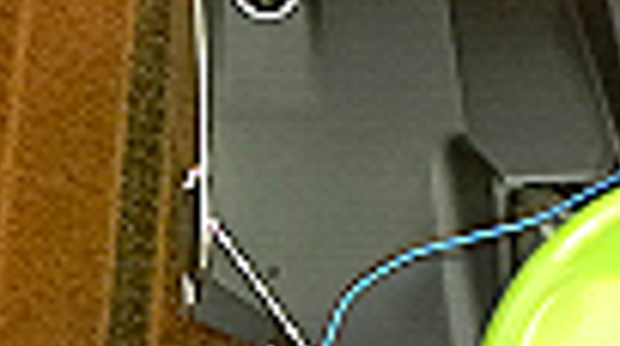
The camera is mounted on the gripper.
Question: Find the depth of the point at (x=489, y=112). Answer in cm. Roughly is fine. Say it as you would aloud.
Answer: Fifty-one centimetres

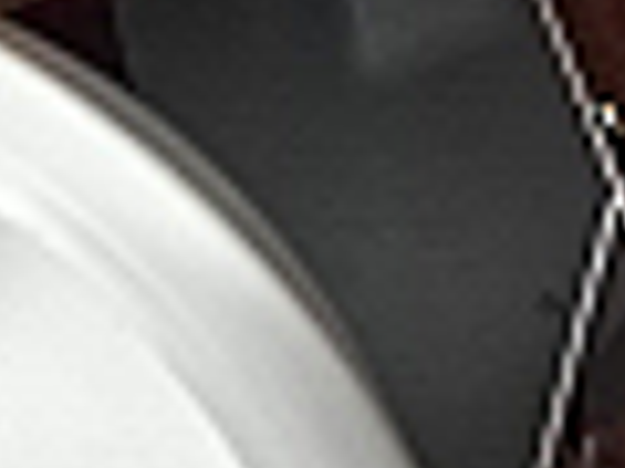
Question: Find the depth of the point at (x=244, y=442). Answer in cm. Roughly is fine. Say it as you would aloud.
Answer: Thirteen centimetres

